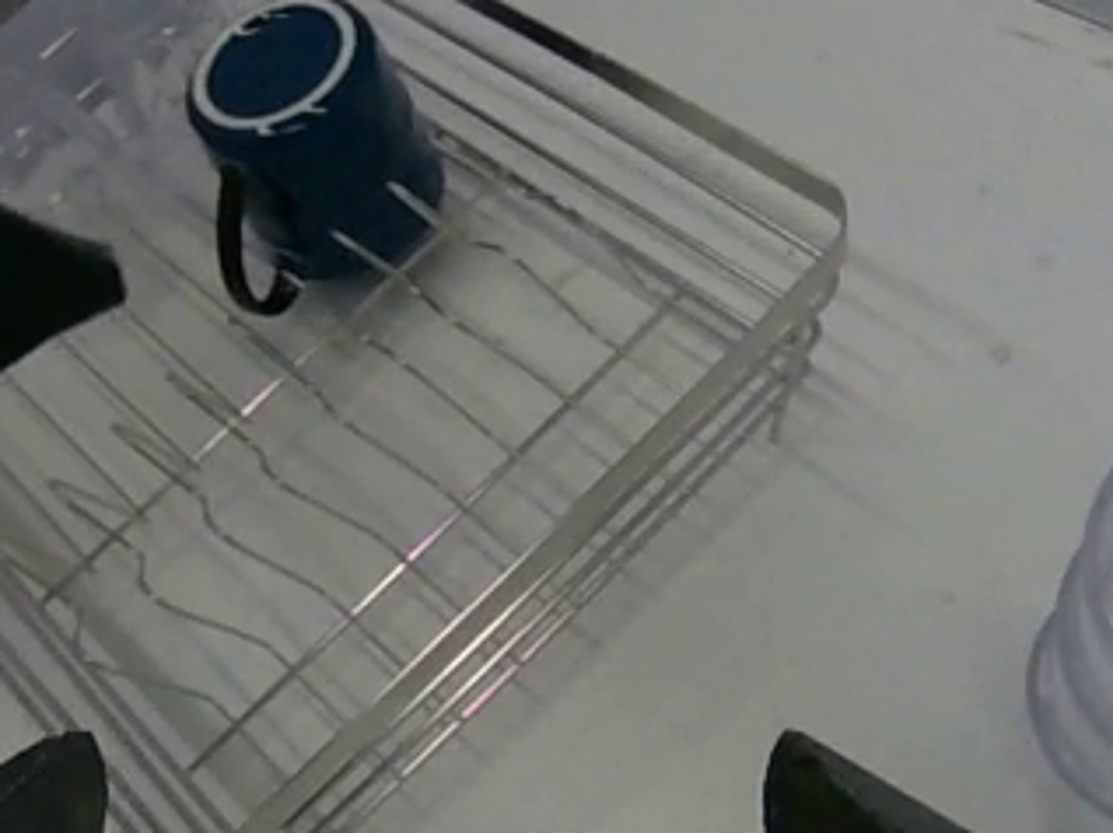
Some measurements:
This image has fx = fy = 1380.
If the robot shifts sideways to the camera's right, does it go away from or toward the dark blue mug?
(A) toward (B) away from
(B)
Which side edge, left or right, could the dark blue mug reach with the shorter sideways trip?
(A) left (B) right
(A)
